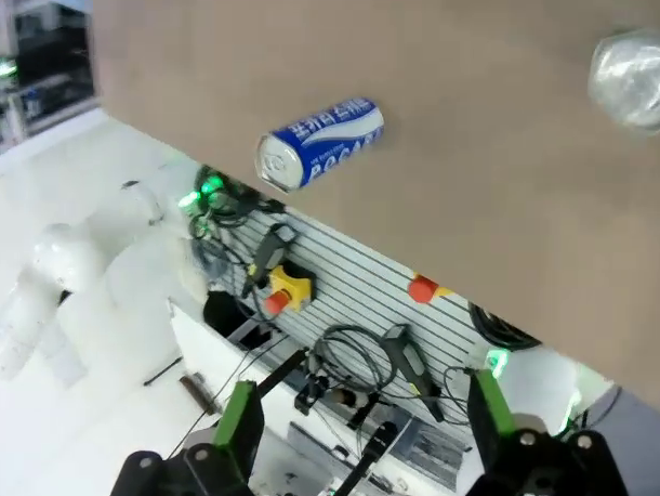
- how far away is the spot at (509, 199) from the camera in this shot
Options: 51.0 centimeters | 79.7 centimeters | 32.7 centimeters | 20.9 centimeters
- 32.7 centimeters
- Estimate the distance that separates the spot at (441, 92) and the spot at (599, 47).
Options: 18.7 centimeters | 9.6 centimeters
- 18.7 centimeters
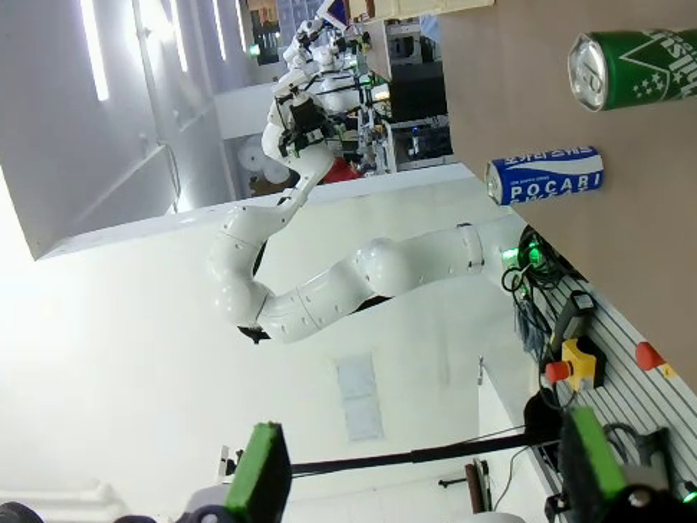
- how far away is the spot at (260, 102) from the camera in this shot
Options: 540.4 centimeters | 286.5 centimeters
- 540.4 centimeters
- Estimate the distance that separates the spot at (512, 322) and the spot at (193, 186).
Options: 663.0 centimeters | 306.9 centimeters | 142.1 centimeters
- 306.9 centimeters
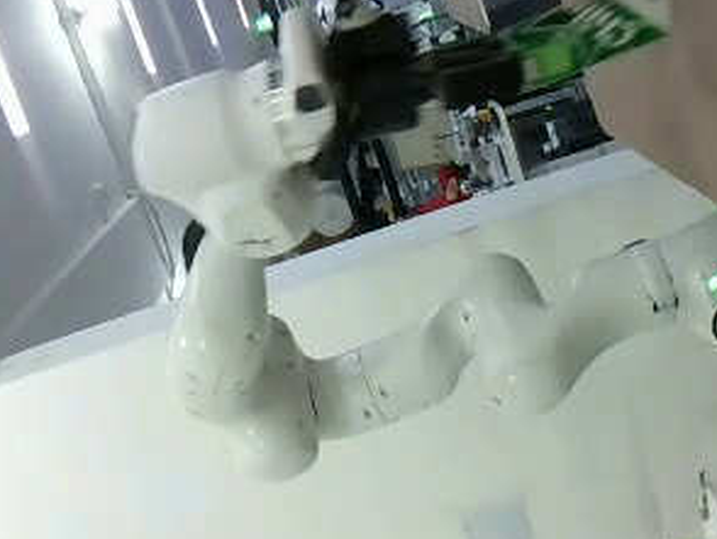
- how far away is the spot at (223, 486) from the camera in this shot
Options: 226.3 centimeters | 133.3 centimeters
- 226.3 centimeters
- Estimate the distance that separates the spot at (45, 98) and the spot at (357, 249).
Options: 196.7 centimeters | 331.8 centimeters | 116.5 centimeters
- 196.7 centimeters
